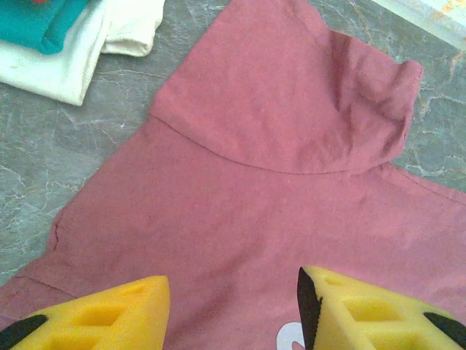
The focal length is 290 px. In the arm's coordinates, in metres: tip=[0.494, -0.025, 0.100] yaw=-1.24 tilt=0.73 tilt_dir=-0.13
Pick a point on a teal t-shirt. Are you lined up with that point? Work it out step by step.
Teal t-shirt: pixel (30, 25)
Where the gripper would land if lowered straight down: (182, 258)
Gap right in the image ≈ -0.083 m
Gap up in the image ≈ 0.116 m
Image right, in the arm's axes = (cos(yaw), sin(yaw)) = (cos(-1.24), sin(-1.24)) = (0.325, -0.946)
Image up, in the arm's axes = (-sin(yaw), cos(yaw)) = (0.946, 0.325)
Move = gap right * image right + gap up * image up = -0.083 * (0.325, -0.946) + 0.116 * (0.946, 0.325) = (0.083, 0.116) m
New position = tip + move = (0.494, -0.025) + (0.083, 0.116) = (0.577, 0.091) m
Distance to move = sqrt(0.083^2 + 0.116^2) = 0.143 m
Lined up (within 0.02 m)? 0.143 >= 0.02, so no
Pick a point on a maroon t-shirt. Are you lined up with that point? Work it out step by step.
Maroon t-shirt: pixel (256, 174)
Where the gripper would land if lowered straight down: (182, 258)
Gap right in the image ≈ 0.049 m
Gap up in the image ≈ 0.054 m
Image right, in the arm's axes = (cos(yaw), sin(yaw)) = (cos(-1.24), sin(-1.24)) = (0.325, -0.946)
Image up, in the arm's axes = (-sin(yaw), cos(yaw)) = (0.946, 0.325)
Move = gap right * image right + gap up * image up = 0.049 * (0.325, -0.946) + 0.054 * (0.946, 0.325) = (0.067, -0.029) m
New position = tip + move = (0.494, -0.025) + (0.067, -0.029) = (0.561, -0.054) m
Distance to move = sqrt(0.067^2 + (-0.029)^2) = 0.073 m
Lined up (within 0.02 m)? 0.073 >= 0.02, so no
